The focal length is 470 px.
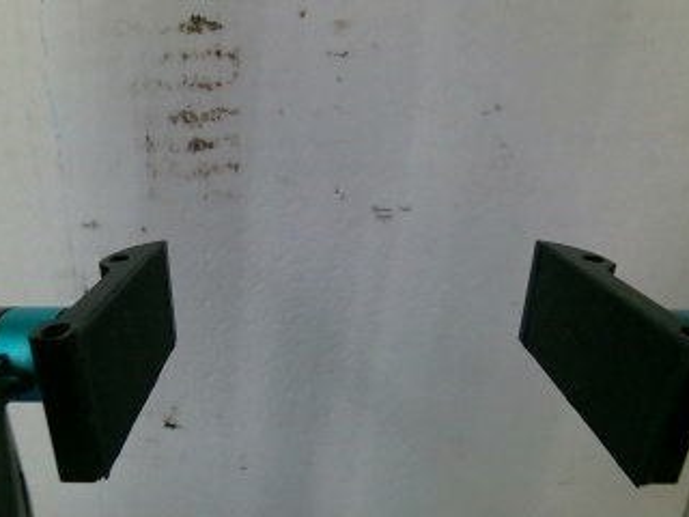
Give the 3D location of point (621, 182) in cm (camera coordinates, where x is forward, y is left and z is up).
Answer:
(20.0, -11.3, 3.2)

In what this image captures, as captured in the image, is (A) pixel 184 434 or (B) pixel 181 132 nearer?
(B) pixel 181 132

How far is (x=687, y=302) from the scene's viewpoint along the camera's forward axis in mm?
216

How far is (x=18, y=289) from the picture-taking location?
0.20 metres

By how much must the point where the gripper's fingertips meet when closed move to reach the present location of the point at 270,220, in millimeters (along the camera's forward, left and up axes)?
(85, 33, 22)

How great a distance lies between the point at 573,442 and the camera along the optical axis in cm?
23.1

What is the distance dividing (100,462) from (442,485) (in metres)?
0.20

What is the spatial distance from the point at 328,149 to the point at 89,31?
10.5 cm

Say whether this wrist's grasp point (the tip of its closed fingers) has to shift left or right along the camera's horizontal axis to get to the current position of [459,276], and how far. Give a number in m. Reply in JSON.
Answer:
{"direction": "right", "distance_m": 0.048}

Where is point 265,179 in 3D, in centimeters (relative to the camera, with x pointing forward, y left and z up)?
(19.3, 3.3, 3.3)

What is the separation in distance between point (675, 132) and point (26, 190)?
26.9 cm

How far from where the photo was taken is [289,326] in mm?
210

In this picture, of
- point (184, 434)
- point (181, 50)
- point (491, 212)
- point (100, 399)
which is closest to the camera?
point (100, 399)

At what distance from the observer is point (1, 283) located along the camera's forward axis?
19.9 centimetres

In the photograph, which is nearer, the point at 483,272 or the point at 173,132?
the point at 173,132

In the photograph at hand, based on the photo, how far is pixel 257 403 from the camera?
0.22 metres

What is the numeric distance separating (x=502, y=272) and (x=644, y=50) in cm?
10.0

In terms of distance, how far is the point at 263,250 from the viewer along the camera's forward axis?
201 millimetres

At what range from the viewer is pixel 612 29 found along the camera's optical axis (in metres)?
0.18

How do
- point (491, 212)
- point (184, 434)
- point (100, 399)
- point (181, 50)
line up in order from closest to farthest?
point (100, 399) → point (181, 50) → point (491, 212) → point (184, 434)

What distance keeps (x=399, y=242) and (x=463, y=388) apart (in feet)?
0.25

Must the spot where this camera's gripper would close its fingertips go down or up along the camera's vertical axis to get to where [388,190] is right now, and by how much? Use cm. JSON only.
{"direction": "up", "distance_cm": 3.5}

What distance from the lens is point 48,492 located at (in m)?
0.23

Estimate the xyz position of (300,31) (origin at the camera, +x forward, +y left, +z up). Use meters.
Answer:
(0.179, 0.017, 0.088)

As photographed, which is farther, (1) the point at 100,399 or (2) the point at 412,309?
(2) the point at 412,309

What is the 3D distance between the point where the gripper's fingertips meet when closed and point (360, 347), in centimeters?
10.7

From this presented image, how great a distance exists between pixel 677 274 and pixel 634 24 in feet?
0.34
